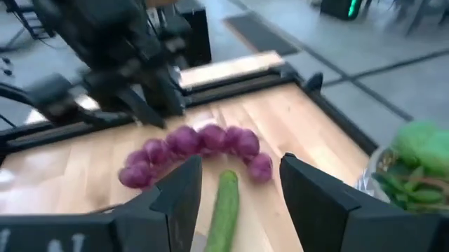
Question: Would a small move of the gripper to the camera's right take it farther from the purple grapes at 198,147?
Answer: yes

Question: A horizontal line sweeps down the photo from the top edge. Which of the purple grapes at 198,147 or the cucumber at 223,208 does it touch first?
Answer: the purple grapes

